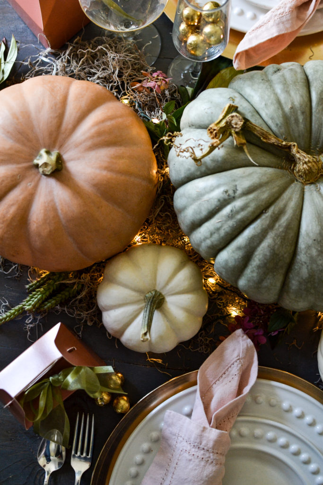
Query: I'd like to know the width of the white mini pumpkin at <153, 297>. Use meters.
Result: 0.108
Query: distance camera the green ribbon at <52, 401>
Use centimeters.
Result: 60.2
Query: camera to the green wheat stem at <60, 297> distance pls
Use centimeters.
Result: 66.8
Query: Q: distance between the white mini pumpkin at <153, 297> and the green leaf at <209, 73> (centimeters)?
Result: 24.4
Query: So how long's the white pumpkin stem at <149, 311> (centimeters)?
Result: 5.1
